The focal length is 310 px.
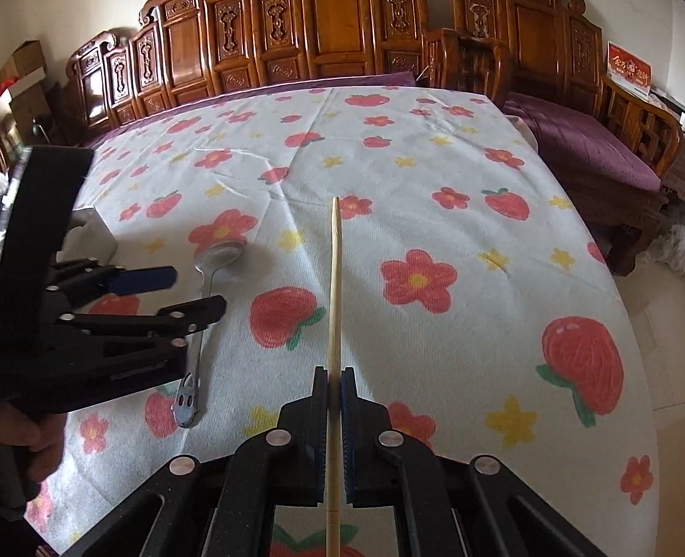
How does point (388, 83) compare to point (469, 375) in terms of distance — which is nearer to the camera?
point (469, 375)

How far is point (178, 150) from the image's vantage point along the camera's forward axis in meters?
0.435

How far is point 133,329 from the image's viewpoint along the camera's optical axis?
12.3cm

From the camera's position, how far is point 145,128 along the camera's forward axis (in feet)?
1.979

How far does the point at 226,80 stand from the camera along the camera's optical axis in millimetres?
1094

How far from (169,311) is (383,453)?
136 mm

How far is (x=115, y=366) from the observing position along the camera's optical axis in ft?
0.311

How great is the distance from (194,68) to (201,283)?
4.573ft

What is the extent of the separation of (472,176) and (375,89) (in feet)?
1.190

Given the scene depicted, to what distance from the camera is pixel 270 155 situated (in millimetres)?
363

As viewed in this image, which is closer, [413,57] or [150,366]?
[150,366]

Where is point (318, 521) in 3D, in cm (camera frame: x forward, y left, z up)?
(11.9, 1.1, -12.1)

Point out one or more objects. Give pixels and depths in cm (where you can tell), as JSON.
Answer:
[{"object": "purple cushion", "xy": [596, 140]}, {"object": "spoon", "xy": [218, 257], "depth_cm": 24.5}, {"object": "carved wooden bench", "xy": [336, 39], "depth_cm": 95.0}, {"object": "pale wooden chopstick", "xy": [334, 290]}]

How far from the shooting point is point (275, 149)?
37.2 cm

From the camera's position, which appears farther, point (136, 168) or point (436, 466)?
point (136, 168)

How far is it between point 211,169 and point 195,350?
26.9cm

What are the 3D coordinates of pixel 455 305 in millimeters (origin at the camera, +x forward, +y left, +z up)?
(198, -77, -17)

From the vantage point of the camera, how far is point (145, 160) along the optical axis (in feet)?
1.440
